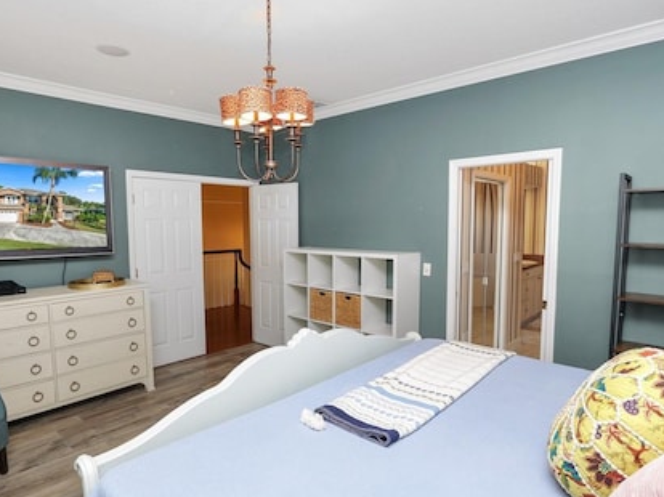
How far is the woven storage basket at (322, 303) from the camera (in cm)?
419.9
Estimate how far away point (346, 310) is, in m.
3.958
